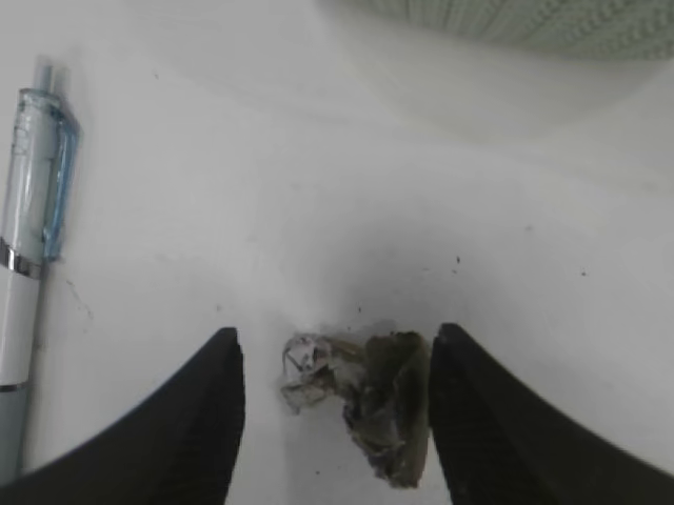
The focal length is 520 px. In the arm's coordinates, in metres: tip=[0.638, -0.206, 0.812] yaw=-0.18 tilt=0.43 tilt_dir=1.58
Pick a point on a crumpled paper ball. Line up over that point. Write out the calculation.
Crumpled paper ball: pixel (363, 405)
Going straight down, the gripper lands at: (340, 321)
Gap right in the picture ~ 0.007 m
Gap up in the picture ~ -0.014 m
Picture right, in the arm's axes = (cos(yaw), sin(yaw)) = (cos(-0.18), sin(-0.18)) = (0.984, -0.179)
Picture up, in the arm's axes = (-sin(yaw), cos(yaw)) = (0.179, 0.984)
Move = gap right * picture right + gap up * picture up = 0.007 * (0.984, -0.179) + (-0.014) * (0.179, 0.984) = (0.004, -0.015) m
New position = tip + move = (0.638, -0.206) + (0.004, -0.015) = (0.642, -0.221) m
Distance to move = sqrt(0.004**2 + (-0.015)**2) = 0.016 m
Lined up before moving (within 0.02 m)? 0.016 < 0.02, so yes
